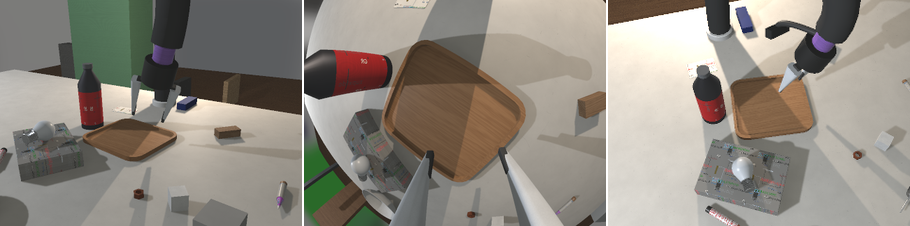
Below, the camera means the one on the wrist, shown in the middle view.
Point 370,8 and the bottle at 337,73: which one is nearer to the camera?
the bottle at 337,73

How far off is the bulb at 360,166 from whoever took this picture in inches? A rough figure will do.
about 8 in

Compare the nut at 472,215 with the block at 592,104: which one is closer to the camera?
the block

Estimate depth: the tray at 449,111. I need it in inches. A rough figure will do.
about 8 in

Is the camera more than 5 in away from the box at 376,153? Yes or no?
yes

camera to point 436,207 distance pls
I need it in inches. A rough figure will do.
about 11 in

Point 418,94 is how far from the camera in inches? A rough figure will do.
about 8 in

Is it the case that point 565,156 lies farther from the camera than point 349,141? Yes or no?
no

